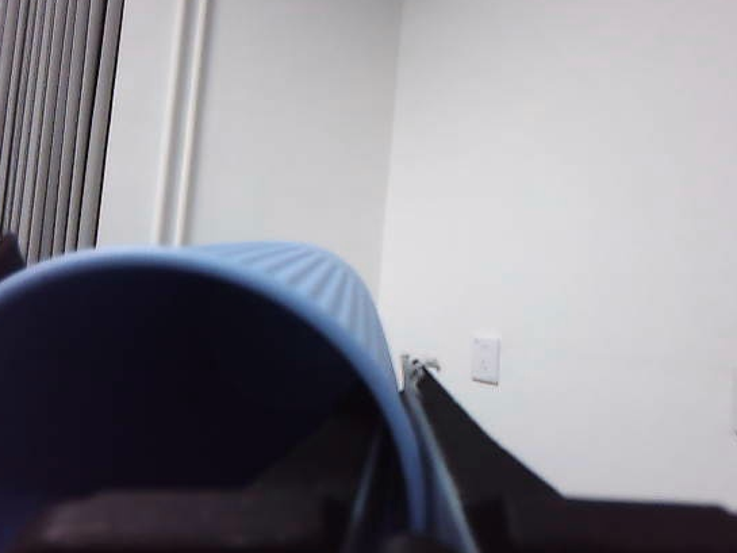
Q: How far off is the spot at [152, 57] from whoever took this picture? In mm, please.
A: 1254 mm
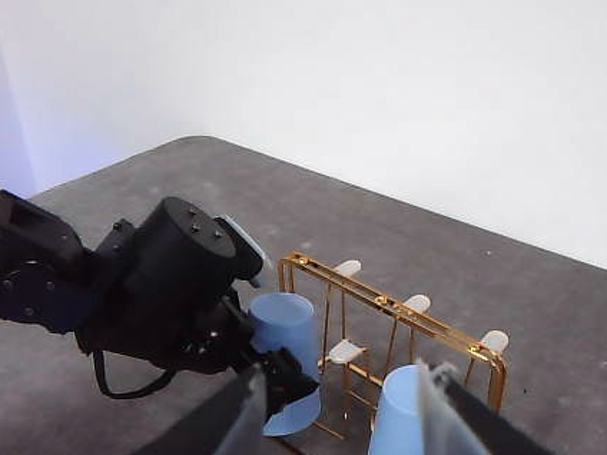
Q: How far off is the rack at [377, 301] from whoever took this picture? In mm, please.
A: 529 mm
